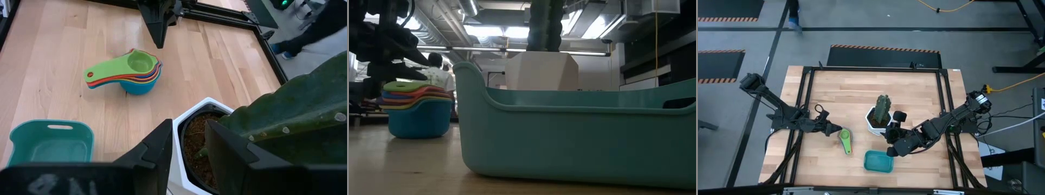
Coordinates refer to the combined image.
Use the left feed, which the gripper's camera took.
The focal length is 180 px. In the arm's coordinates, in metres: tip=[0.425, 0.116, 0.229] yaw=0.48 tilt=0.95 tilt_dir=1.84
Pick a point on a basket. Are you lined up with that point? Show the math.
Basket: pixel (49, 143)
Spot straight below the gripper: (141, 177)
Offset right in the image ≈ -0.156 m
Offset up in the image ≈ 0.043 m
Image right, in the arm's axes = (cos(yaw), sin(yaw)) = (cos(0.48), sin(0.48)) = (0.887, 0.462)
Image up, in the arm's axes = (-sin(yaw), cos(yaw)) = (-0.462, 0.887)
Move = offset right × image right + offset up × image up = -0.156 × (0.887, 0.462) + 0.043 × (-0.462, 0.887) = (-0.158, -0.034) m
New position = tip + move = (0.425, 0.116) + (-0.158, -0.034) = (0.267, 0.082) m
Distance to move = √((-0.158)² + (-0.034)²) = 0.162 m
Lined up (within 0.02 m)? 0.162 ≥ 0.02, so no
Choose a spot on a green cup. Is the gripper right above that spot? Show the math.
Green cup: pixel (138, 62)
Spot straight below the gripper: (141, 177)
Offset right in the image ≈ -0.033 m
Offset up in the image ≈ 0.198 m
Image right, in the arm's axes = (cos(yaw), sin(yaw)) = (cos(0.48), sin(0.48)) = (0.887, 0.462)
Image up, in the arm's axes = (-sin(yaw), cos(yaw)) = (-0.462, 0.887)
Move = offset right × image right + offset up × image up = -0.033 × (0.887, 0.462) + 0.198 × (-0.462, 0.887) = (-0.121, 0.160) m
New position = tip + move = (0.425, 0.116) + (-0.121, 0.160) = (0.304, 0.276) m
Distance to move = √((-0.121)² + 0.160²) = 0.201 m
Lined up (within 0.02 m)? 0.201 ≥ 0.02, so no
